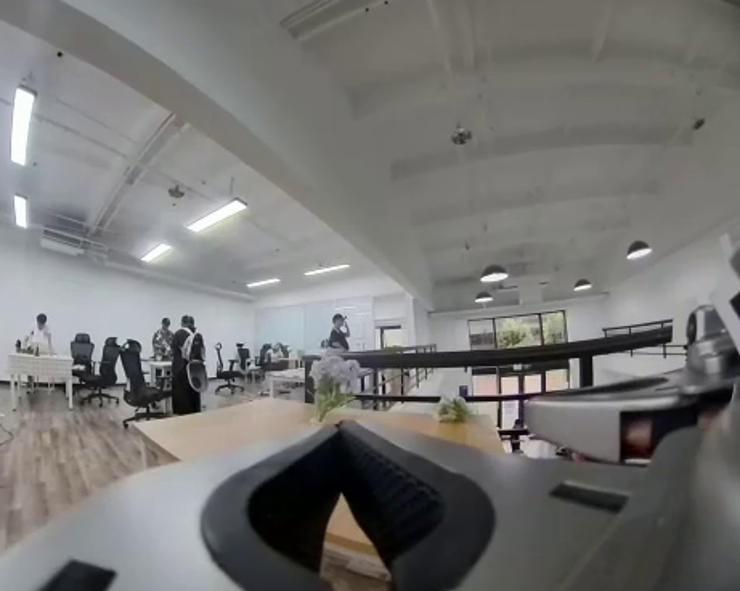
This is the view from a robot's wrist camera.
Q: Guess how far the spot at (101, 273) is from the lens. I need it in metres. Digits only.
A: 2.97
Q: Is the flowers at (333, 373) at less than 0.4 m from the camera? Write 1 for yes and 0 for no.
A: 0
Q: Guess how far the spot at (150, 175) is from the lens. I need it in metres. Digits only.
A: 2.31
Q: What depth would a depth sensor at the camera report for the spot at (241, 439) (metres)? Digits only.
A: 0.64
